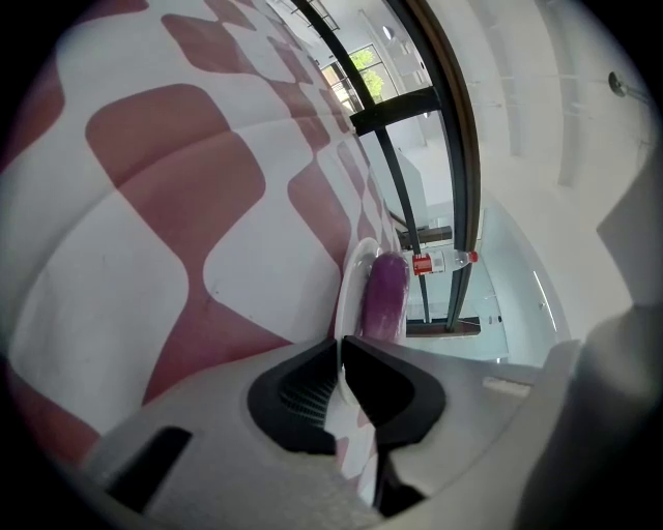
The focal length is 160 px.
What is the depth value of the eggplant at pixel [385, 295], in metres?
Around 0.147 m
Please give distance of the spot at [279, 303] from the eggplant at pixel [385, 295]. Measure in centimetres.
Around 10.4 cm
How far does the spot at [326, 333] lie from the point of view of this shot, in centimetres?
Around 11.3 cm
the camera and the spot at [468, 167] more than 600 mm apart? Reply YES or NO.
NO
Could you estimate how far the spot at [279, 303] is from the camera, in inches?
Around 3.1 in
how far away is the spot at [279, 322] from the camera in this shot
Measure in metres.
Around 0.077 m
